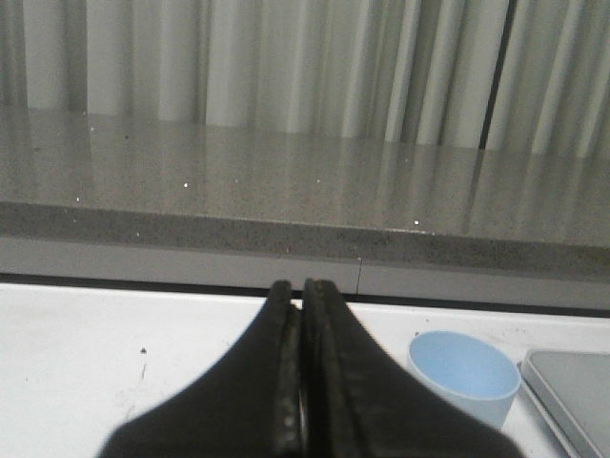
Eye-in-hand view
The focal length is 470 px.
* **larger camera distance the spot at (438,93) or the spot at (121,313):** the spot at (438,93)
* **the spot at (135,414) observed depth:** 14 inches
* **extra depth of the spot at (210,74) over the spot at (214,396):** 40 inches
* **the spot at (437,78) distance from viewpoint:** 43 inches
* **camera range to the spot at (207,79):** 43 inches
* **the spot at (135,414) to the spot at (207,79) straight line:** 34 inches
